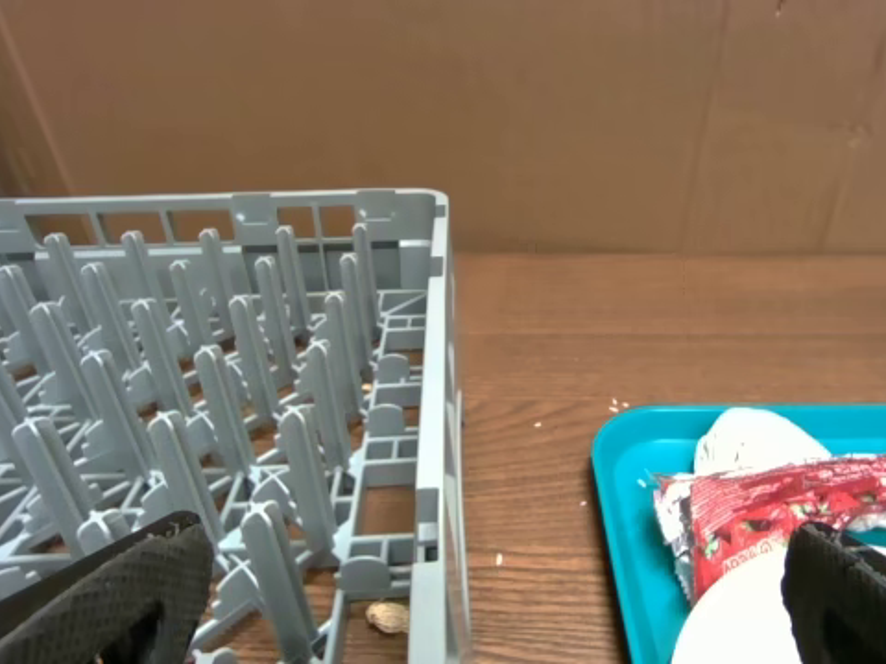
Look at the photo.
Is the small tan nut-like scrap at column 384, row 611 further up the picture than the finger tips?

no

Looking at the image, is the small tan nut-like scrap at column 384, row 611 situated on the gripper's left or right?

left

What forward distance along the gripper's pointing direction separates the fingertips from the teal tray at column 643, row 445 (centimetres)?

22.4 centimetres

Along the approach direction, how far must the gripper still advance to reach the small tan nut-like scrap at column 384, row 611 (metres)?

0.103 metres

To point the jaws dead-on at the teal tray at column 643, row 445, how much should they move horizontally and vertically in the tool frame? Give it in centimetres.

right: 8.6 centimetres; down: 14.7 centimetres

